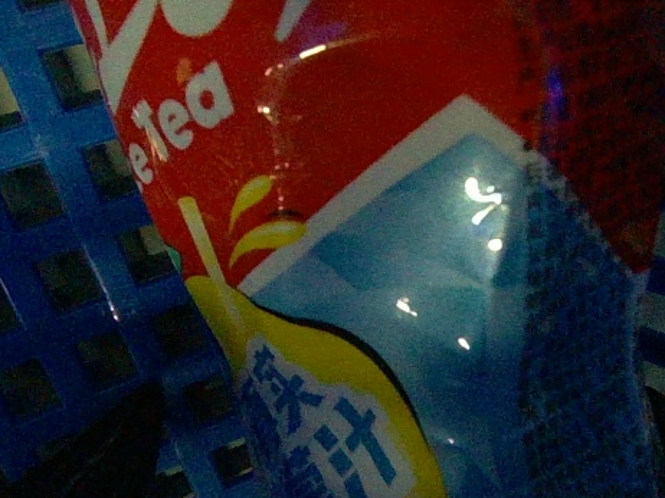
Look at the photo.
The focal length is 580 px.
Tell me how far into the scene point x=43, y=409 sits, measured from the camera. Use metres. 0.098m
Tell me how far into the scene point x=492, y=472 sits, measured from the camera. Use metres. 0.059m
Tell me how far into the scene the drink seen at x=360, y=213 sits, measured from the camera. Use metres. 0.057m
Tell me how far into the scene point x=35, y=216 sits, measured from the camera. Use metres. 0.094m
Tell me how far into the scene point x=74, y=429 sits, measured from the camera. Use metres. 0.099m
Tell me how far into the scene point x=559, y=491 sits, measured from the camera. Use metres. 0.060m
